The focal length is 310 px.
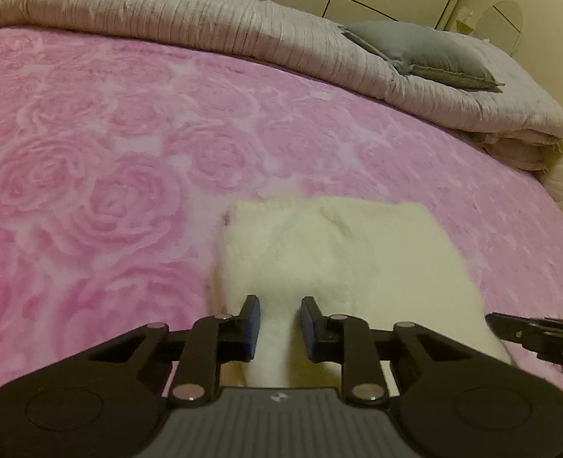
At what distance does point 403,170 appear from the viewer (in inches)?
17.68

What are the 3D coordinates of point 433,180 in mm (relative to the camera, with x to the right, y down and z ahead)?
(254, -83, 472)

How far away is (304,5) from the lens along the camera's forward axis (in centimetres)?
154.7

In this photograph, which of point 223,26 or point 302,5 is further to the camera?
point 302,5

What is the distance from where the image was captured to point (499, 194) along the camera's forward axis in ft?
1.895

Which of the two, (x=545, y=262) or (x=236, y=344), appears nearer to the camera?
(x=236, y=344)

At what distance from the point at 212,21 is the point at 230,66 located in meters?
0.119

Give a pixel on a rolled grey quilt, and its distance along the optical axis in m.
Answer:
[211,21], 0.498 m

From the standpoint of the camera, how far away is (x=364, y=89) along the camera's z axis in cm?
62.7

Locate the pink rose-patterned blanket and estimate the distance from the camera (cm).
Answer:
[100, 165], 24.6 cm

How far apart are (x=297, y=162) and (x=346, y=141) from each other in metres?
0.126

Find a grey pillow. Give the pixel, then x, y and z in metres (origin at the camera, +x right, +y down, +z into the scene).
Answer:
[421, 54], at (0.356, -0.450, 0.645)

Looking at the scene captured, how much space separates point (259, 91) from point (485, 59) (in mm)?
900

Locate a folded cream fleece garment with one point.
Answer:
(347, 247)

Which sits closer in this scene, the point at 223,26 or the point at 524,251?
the point at 524,251

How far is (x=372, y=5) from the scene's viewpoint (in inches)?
60.59

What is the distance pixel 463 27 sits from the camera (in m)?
1.424

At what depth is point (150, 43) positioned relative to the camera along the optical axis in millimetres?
495

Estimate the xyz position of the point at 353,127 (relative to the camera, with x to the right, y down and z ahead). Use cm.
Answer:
(12.0, -17.0, 49.0)

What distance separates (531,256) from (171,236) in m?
0.588

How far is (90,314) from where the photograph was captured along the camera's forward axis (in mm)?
156
